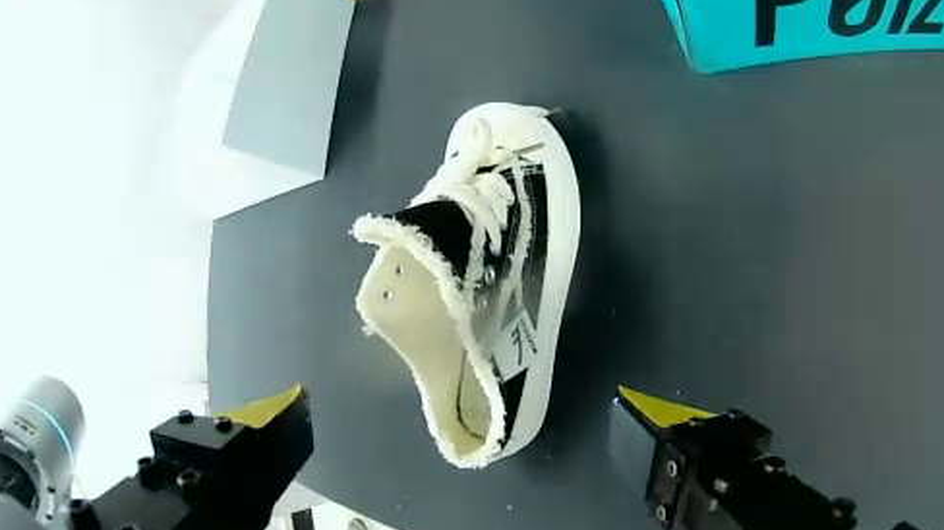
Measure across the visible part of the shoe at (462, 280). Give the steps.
Actual span ≈ 12.9 cm
Edge pixels: (372, 263), (566, 300)
Span in the image = √((566 - 372)² + (300 - 263)²) = 197 px
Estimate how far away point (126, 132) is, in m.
1.121
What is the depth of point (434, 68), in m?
0.390
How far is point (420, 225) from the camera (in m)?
0.200
